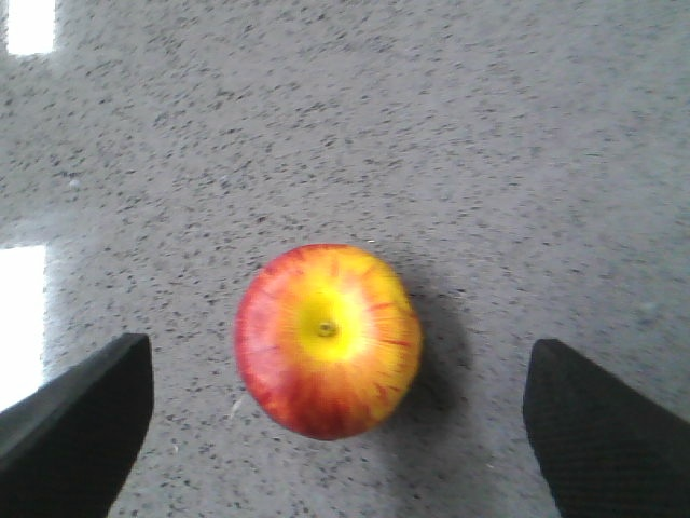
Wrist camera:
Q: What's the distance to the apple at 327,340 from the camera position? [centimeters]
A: About 18.4 cm
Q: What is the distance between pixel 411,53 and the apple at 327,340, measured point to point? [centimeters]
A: About 17.6 cm
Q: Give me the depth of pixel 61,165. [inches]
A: About 10.3 in
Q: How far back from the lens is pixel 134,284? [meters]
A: About 0.247 m
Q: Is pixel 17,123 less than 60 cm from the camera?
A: Yes
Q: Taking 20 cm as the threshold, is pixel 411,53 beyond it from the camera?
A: Yes
